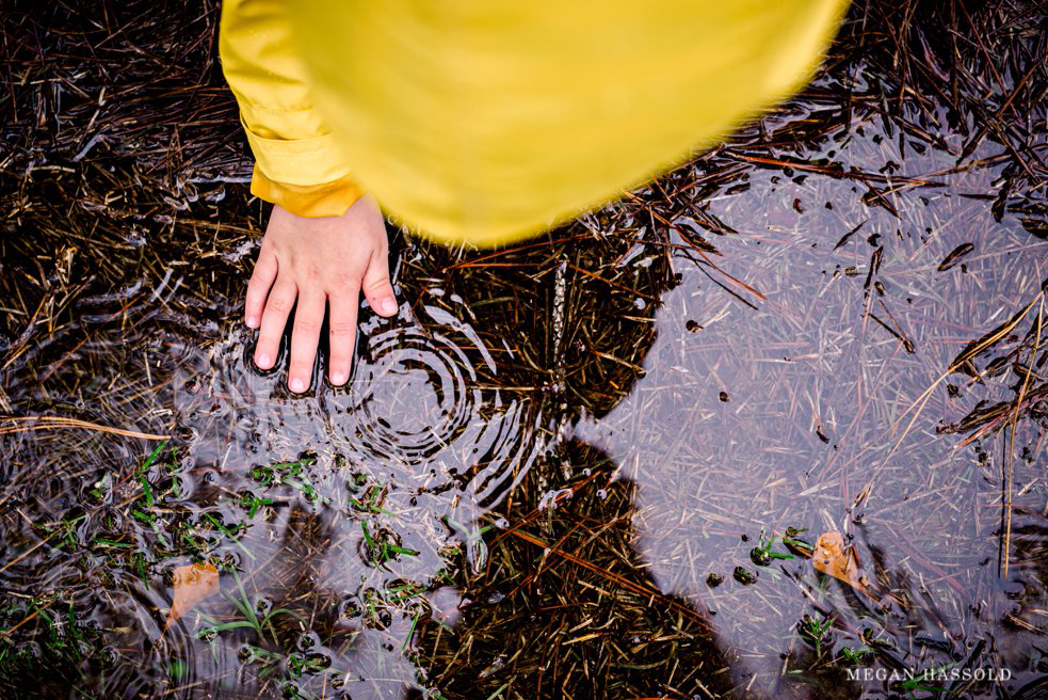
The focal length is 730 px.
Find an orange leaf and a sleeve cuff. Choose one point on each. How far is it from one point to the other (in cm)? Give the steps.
Orange leaf: at (192, 588), depth ≈ 56.5 cm
Sleeve cuff: at (307, 194), depth ≈ 48.6 cm
Difference across the image ≈ 31.0 cm
Depth difference = 56.5 − 48.6 = 7.9 cm
Distance = √(difference across the image² + depth difference²) = √(31.0² + 7.9²) = 32.0 cm
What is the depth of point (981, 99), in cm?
61.7
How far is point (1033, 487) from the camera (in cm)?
58.9
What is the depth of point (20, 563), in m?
0.566
